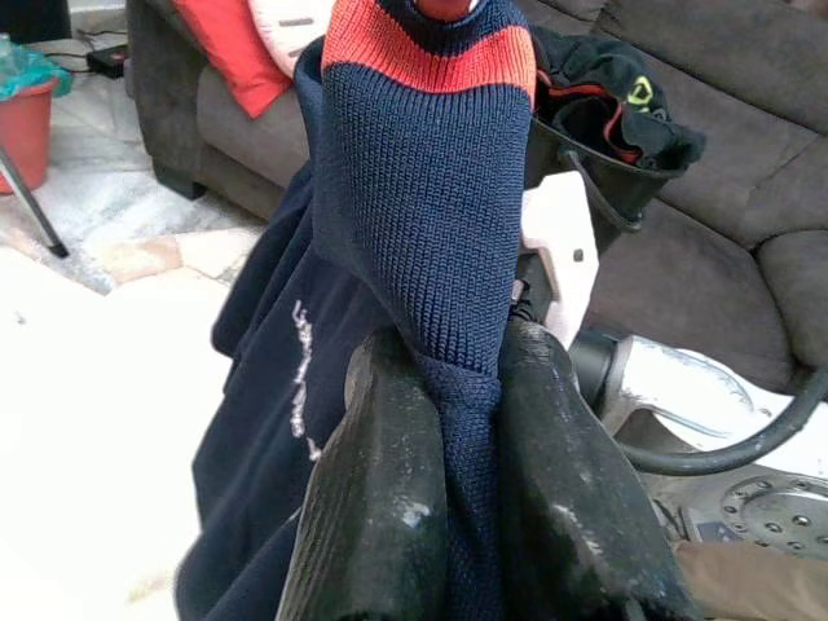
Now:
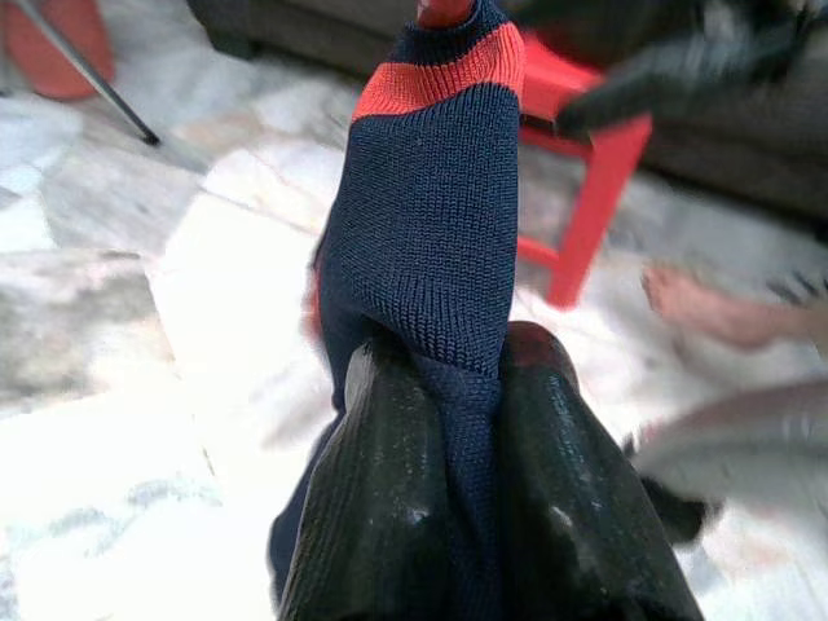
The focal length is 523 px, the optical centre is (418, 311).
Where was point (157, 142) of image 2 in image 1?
[64, 254]
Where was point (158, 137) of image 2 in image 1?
[66, 249]
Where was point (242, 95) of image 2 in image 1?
[172, 228]
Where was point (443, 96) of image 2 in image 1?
moved
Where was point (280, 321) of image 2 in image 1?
[136, 470]
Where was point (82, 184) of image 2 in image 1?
out of view
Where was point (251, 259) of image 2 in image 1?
[126, 395]
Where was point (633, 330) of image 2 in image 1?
hidden
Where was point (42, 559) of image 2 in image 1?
out of view
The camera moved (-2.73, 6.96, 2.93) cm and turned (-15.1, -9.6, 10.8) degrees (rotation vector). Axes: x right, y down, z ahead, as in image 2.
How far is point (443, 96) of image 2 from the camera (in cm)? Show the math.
In image 1: it moved, so can't triangulate
Depth by eye: about 8.9 cm
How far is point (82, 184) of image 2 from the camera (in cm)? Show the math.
In image 1: out of view, so can't triangulate
Depth by eye: about 98.0 cm
